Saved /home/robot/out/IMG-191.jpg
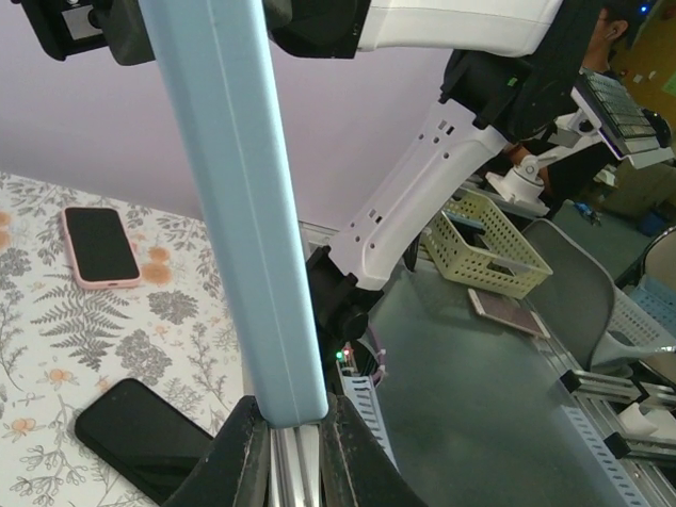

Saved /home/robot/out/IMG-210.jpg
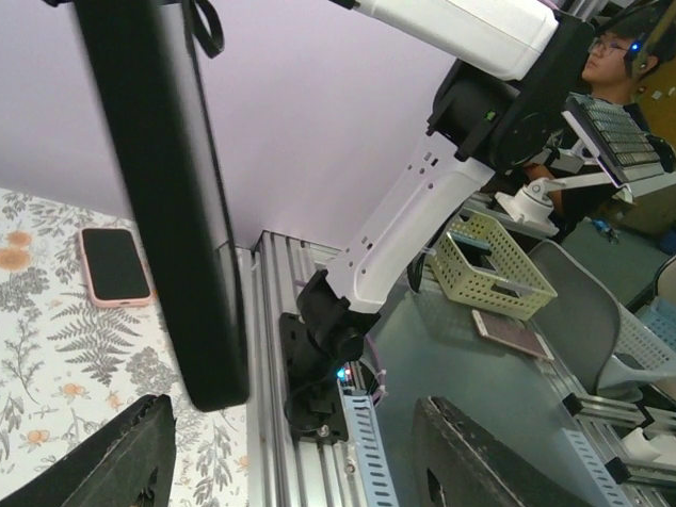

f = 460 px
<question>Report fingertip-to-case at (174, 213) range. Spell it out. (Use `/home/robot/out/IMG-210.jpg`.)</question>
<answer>five centimetres</answer>
